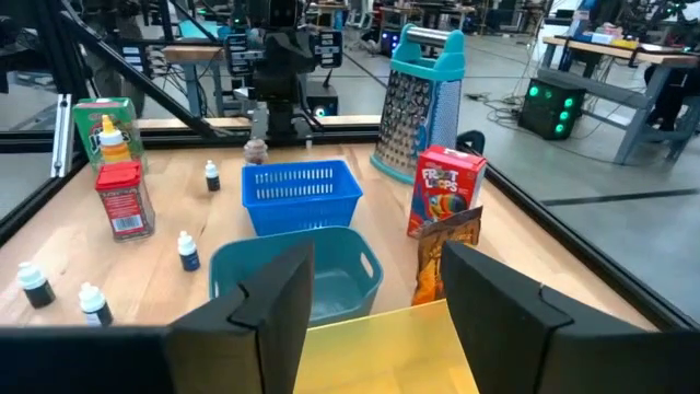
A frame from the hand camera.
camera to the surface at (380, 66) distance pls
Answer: 480.8 cm
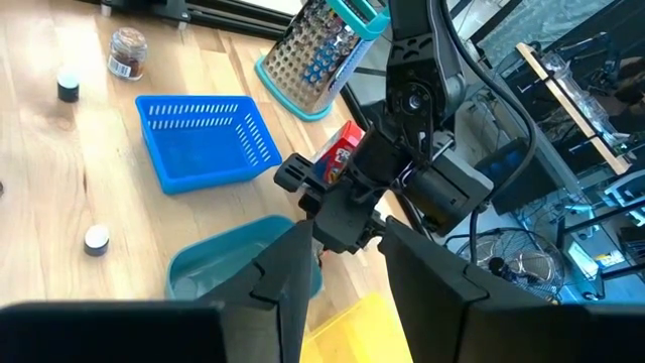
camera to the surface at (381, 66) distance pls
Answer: 290.9 cm
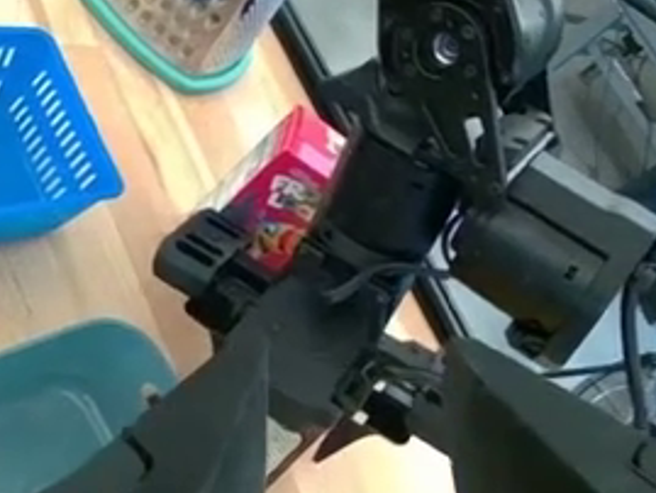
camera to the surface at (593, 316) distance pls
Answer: 31.7 cm
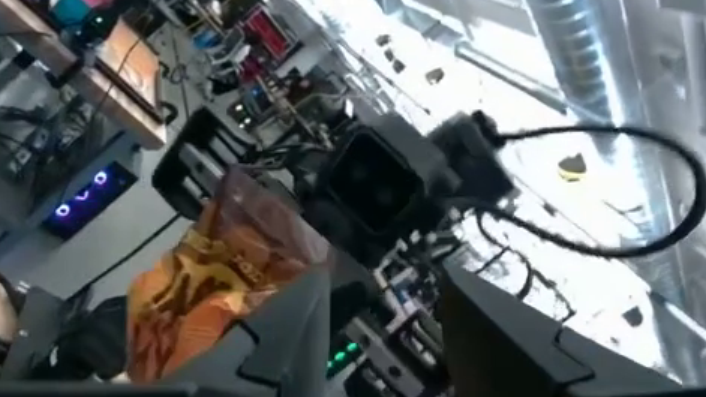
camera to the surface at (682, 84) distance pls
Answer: 310.9 cm
